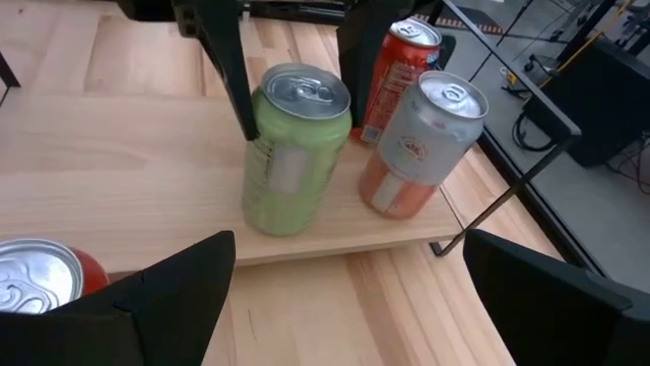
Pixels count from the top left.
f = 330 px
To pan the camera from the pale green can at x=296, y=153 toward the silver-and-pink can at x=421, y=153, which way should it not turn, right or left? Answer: left
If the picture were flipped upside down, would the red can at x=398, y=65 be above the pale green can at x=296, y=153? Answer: no
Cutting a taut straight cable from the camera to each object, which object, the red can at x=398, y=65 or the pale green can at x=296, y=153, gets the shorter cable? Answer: the pale green can
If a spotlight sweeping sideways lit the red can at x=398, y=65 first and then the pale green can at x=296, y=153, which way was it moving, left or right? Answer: left
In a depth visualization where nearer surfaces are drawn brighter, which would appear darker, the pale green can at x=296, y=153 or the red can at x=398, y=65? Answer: the red can
